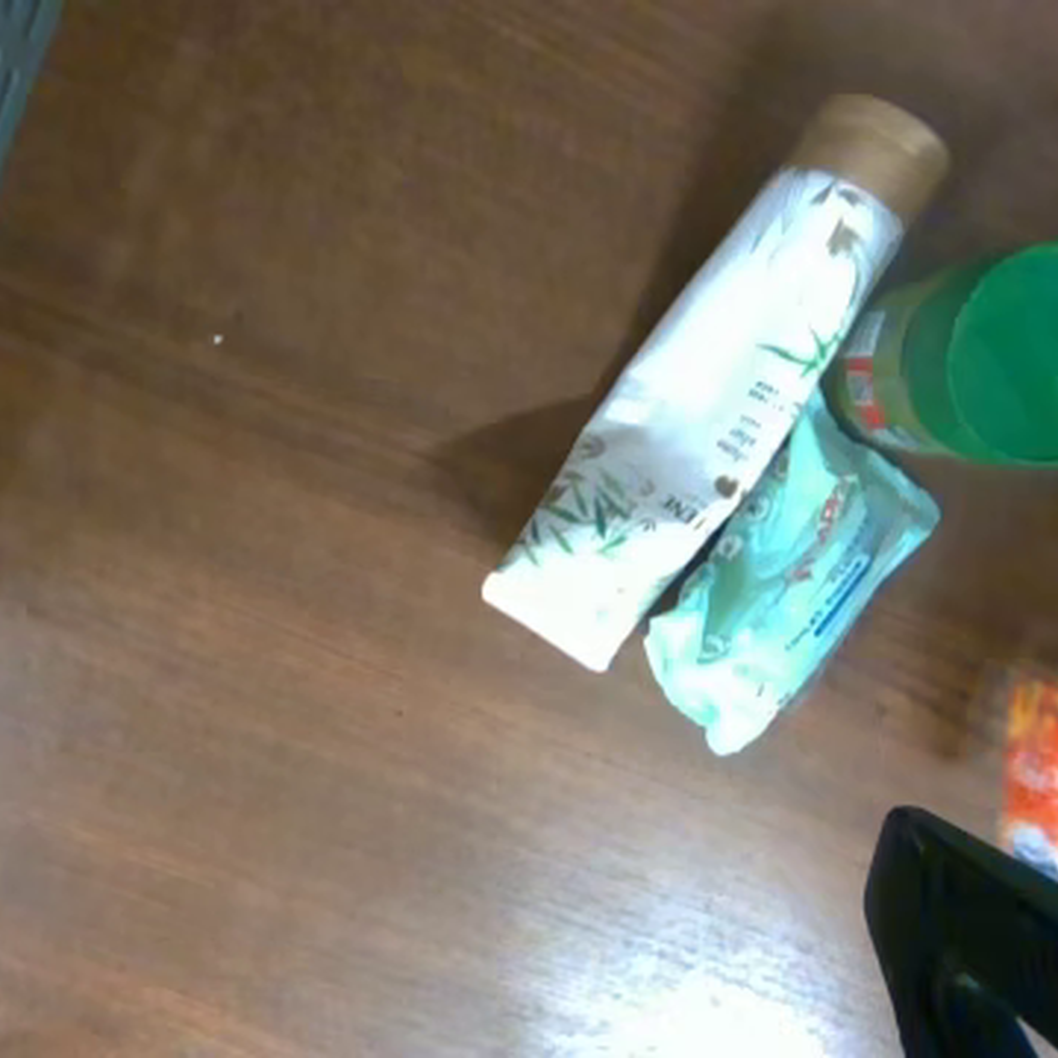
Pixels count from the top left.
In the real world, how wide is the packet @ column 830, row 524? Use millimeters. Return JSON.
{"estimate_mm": 58}
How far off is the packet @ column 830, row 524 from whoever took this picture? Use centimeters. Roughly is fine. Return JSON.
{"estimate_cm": 32}
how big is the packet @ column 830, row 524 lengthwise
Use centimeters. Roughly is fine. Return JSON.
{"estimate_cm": 12}
